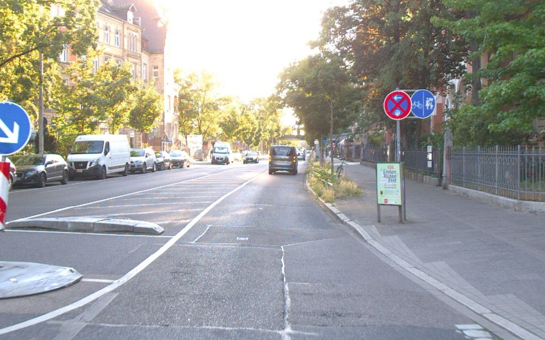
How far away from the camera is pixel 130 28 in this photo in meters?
72.5

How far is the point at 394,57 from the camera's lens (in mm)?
25338

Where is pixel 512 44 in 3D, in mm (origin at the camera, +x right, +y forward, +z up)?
(6413, 16044, 3197)

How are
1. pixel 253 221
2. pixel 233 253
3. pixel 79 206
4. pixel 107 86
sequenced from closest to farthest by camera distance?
1. pixel 233 253
2. pixel 253 221
3. pixel 79 206
4. pixel 107 86

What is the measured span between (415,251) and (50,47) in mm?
22894

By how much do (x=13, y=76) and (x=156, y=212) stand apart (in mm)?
23082

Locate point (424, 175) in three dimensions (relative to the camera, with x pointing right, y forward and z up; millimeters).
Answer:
(6477, 25856, -239)

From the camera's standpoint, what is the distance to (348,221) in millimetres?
14336

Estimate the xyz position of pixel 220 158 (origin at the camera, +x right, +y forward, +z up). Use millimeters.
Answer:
(-6303, 72997, 1335)

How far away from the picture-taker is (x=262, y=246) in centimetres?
1089

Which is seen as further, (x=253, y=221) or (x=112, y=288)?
(x=253, y=221)

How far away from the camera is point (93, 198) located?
20.3 meters

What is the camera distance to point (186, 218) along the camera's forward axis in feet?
48.3

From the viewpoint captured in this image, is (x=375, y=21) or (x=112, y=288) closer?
(x=112, y=288)

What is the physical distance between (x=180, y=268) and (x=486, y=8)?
1164 cm

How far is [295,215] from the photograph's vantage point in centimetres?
1618

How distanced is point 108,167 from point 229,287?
27.9 metres

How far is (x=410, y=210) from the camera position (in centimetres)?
1559

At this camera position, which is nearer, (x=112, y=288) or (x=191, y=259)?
(x=112, y=288)

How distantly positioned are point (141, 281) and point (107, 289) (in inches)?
20.2

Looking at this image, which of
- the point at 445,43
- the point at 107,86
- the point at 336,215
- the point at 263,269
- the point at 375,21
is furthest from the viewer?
the point at 107,86

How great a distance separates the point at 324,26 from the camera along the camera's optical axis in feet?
96.3

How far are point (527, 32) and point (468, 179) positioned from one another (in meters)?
4.76
